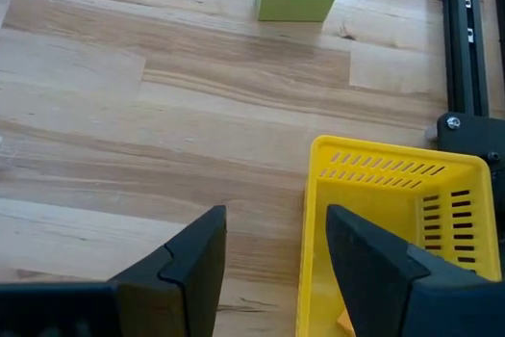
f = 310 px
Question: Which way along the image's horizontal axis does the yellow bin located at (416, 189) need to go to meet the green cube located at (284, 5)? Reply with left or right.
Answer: left

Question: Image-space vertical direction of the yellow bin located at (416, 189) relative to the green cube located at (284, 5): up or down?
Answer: down

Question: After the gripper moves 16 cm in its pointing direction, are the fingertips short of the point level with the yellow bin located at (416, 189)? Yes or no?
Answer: no

